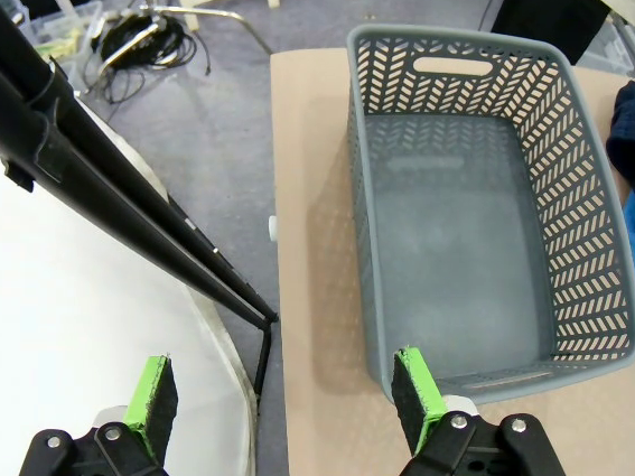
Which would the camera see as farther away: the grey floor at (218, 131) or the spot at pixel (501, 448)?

The grey floor at (218, 131).

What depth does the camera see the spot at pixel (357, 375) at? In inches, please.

14.0 in.

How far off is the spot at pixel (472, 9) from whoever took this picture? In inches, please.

66.5 in.

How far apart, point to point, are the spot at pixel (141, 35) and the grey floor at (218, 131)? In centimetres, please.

59.7 cm.

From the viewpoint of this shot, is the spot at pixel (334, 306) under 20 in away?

Yep.

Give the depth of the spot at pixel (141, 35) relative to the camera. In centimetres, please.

145.9 cm.

